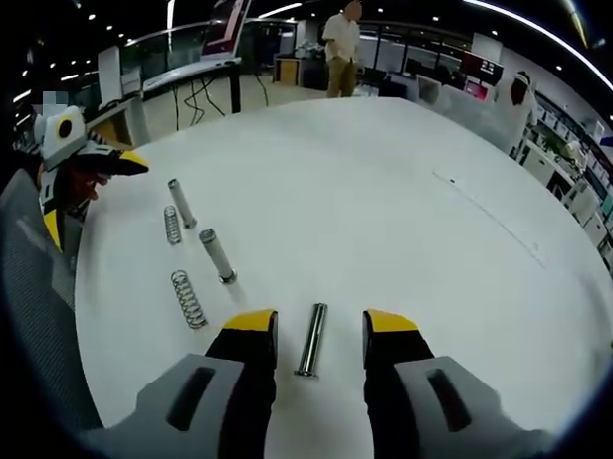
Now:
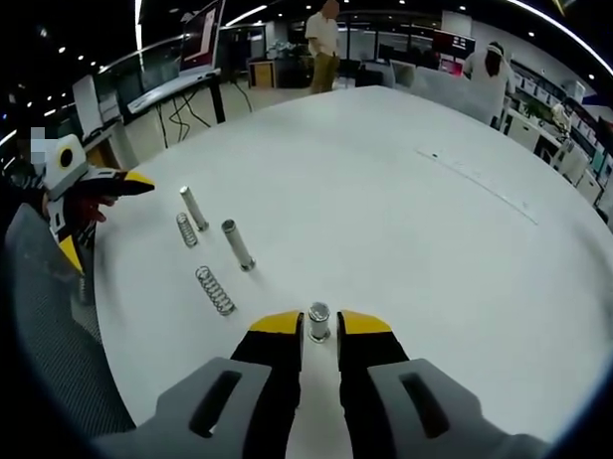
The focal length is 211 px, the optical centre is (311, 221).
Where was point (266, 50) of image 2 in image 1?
[294, 47]
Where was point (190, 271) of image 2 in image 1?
[167, 272]
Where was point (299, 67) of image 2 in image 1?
[324, 69]
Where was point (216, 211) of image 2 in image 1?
[206, 209]
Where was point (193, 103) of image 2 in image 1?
[210, 89]
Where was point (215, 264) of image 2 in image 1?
[194, 269]
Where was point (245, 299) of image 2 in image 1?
[218, 315]
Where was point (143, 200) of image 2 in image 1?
[139, 181]
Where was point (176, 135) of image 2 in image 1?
[189, 119]
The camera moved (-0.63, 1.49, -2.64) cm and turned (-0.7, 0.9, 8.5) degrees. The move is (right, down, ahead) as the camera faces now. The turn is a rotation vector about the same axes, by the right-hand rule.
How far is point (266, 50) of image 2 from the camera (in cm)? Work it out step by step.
Match in image 1: (294, 47)
Lens distortion: too large to triangulate
Depth ~ 382.9 cm
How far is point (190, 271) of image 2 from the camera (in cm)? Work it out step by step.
Match in image 1: (167, 272)
Lens distortion: too large to triangulate
Depth ~ 19.1 cm
